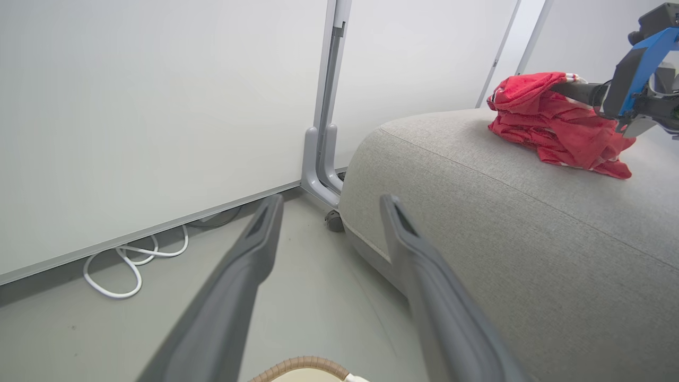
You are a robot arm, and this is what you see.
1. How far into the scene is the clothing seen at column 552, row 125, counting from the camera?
About 360 mm
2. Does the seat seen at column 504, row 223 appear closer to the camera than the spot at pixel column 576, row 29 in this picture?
Yes
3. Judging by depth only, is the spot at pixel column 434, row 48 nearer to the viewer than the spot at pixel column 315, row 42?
No
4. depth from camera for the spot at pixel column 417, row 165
About 419 mm
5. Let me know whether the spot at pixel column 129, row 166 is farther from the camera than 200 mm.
Yes
